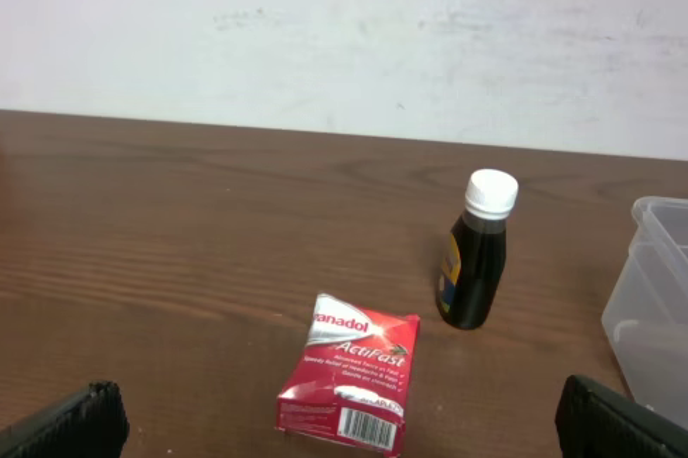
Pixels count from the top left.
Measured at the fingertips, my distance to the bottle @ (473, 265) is 22 centimeters.
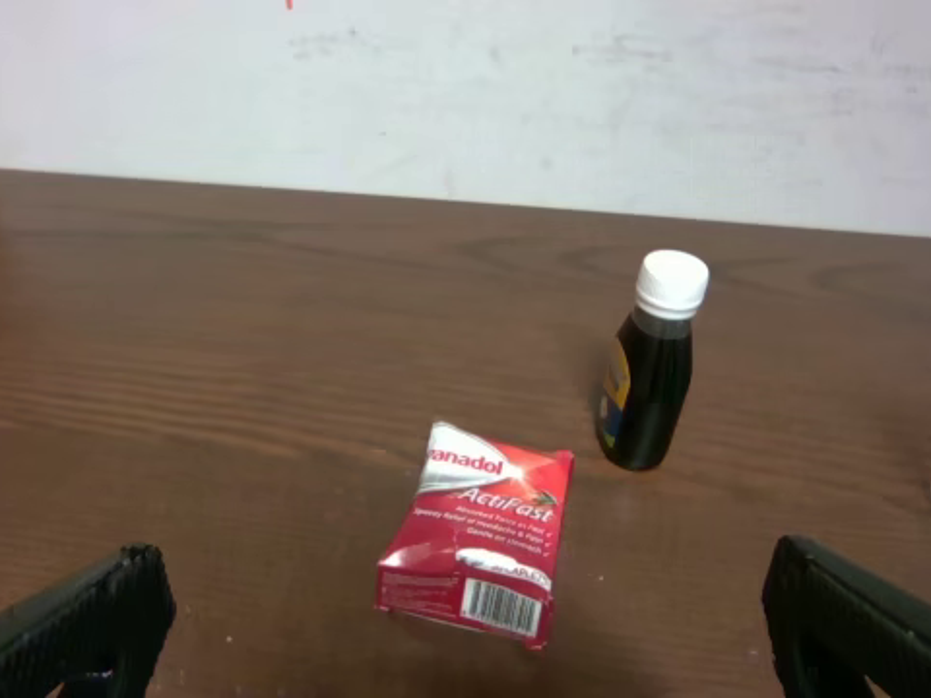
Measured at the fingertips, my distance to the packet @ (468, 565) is 16 centimeters.
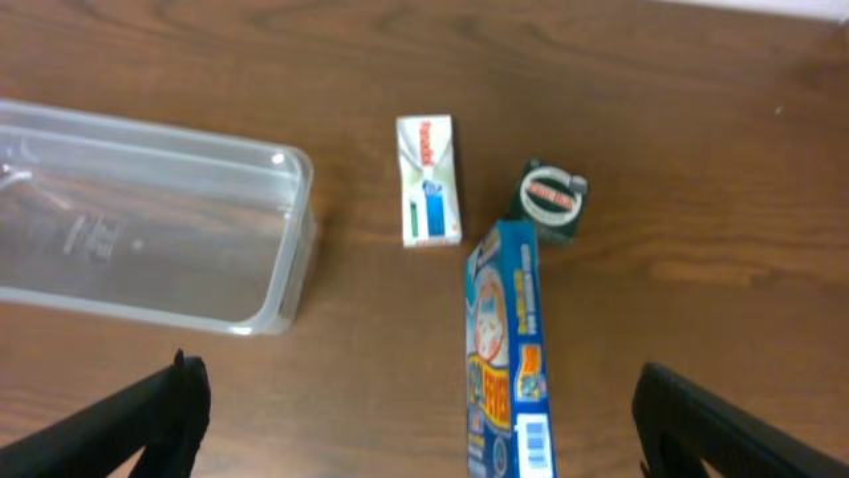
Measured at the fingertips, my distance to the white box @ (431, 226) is 28 centimeters.
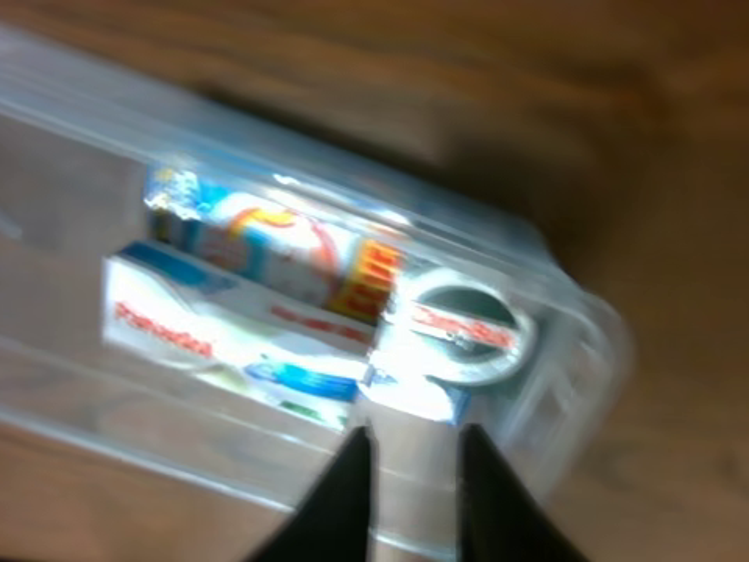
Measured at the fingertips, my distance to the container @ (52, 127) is 26 centimeters.
